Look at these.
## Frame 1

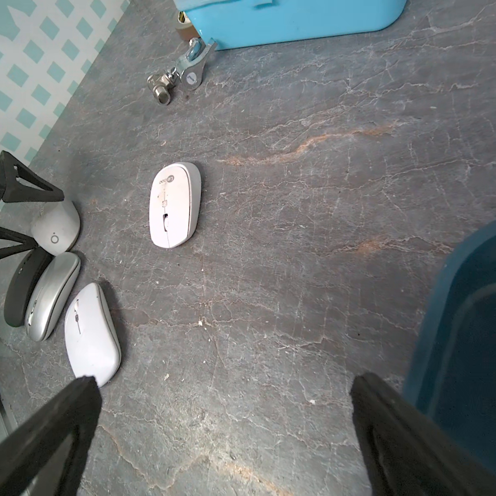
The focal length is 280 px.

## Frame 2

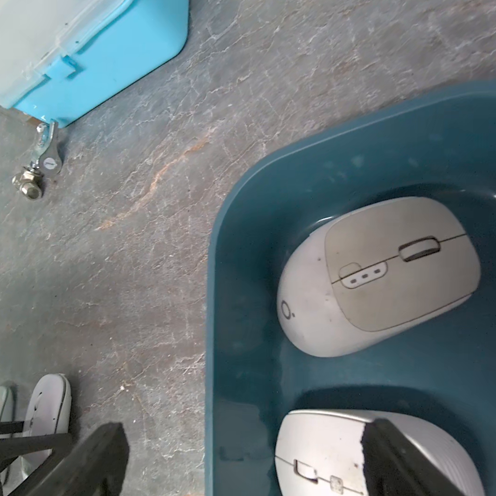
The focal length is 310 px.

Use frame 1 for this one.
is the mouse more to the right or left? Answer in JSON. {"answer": "left"}
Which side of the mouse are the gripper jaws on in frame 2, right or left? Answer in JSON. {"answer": "left"}
